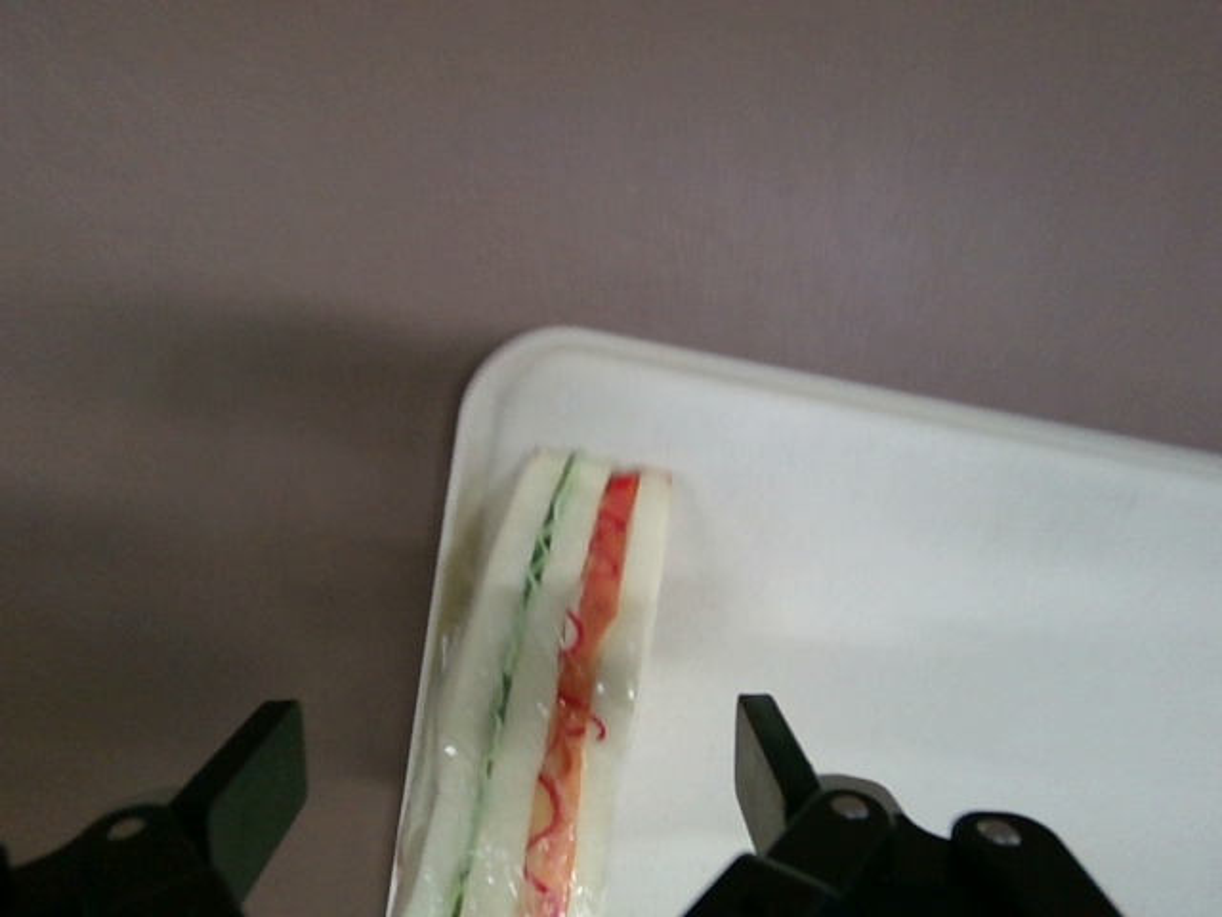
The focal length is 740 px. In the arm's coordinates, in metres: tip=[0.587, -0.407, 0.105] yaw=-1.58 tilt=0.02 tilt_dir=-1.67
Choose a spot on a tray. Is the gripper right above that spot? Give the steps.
Tray: pixel (969, 597)
Going straight down, the gripper lands at: (571, 605)
Gap right in the image ≈ 0.141 m
Gap up in the image ≈ -0.013 m
Image right, in the arm's axes = (cos(yaw), sin(yaw)) = (cos(-1.58), sin(-1.58)) = (-0.009, -1.000)
Image up, in the arm's axes = (-sin(yaw), cos(yaw)) = (1.000, -0.009)
Move = gap right × image right + gap up × image up = 0.141 × (-0.009, -1.000) + (-0.013) × (1.000, -0.009) = (-0.014, -0.141) m
Goal = tip + move = (0.587, -0.407) + (-0.014, -0.141) = (0.573, -0.548) m
Distance to move = √((-0.014)² + (-0.141)²) = 0.142 m
Lined up (within 0.02 m)? 0.142 ≥ 0.02, so no
